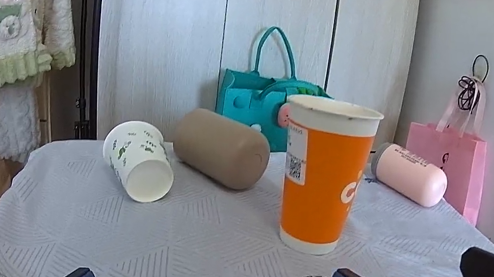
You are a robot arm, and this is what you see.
Question: Please compute the straight-line distance between the pink bag at pixel (x=449, y=148) and the tan bottle at pixel (x=230, y=152). Measure in mm. Roughly is fine. Tell me briefly.
Answer: Around 823 millimeters.

Question: Not the pixel distance, the real one: how far is the orange paper cup at pixel (x=328, y=134) from the teal bag at pixel (x=249, y=99)? Measure in mm. Roughly is fine. Answer in a sentence.
Answer: That's roughly 612 millimeters.

Question: What is the depth value of the tan bottle at pixel (x=230, y=152)? Measure in mm. Roughly is fine. Answer in a sentence.
Answer: That's 402 millimeters.

Question: How far does the tan bottle at pixel (x=230, y=152) extend at its longest? Measure in mm. Roughly is fine. Tell me briefly.
Answer: 122 millimeters end to end.

Question: Ignore everything else; how wide is the tan bottle at pixel (x=230, y=152)? Measure in mm. Roughly is fine. Answer in a sentence.
Answer: It's about 73 millimeters across.

